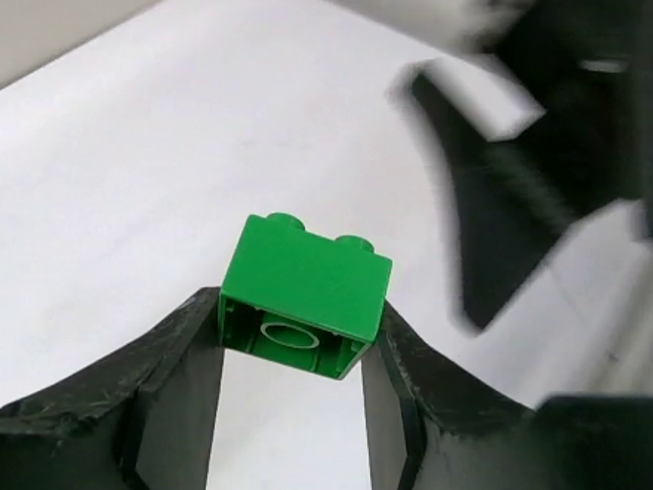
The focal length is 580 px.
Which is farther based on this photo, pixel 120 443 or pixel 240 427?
pixel 240 427

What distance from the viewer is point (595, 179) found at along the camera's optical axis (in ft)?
0.771

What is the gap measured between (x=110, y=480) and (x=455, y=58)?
2.496ft

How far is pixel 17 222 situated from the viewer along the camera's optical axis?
0.564 metres

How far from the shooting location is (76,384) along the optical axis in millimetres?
86

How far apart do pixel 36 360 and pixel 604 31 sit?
1.537 feet

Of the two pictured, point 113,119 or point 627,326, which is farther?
point 113,119

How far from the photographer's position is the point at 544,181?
25.1 centimetres

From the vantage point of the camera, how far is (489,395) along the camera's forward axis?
0.083 meters

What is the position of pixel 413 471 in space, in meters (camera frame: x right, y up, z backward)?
(0.010, -0.027, -0.070)

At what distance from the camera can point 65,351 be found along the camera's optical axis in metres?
0.482

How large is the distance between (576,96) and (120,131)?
1.779 ft

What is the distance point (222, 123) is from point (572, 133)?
490 mm

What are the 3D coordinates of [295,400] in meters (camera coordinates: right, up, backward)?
(-0.025, -0.124, -0.465)

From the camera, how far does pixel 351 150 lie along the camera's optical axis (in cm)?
64.1

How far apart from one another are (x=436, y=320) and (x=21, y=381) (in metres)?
0.350

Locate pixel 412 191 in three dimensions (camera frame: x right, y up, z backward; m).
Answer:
(0.089, 0.055, -0.606)

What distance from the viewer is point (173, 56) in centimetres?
73.6

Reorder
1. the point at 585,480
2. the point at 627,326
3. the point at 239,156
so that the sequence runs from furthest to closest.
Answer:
the point at 239,156, the point at 627,326, the point at 585,480

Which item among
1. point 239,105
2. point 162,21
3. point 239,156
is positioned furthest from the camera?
point 162,21

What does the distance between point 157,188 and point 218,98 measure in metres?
0.155

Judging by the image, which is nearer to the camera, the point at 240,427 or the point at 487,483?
the point at 487,483

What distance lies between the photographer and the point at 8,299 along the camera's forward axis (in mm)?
511
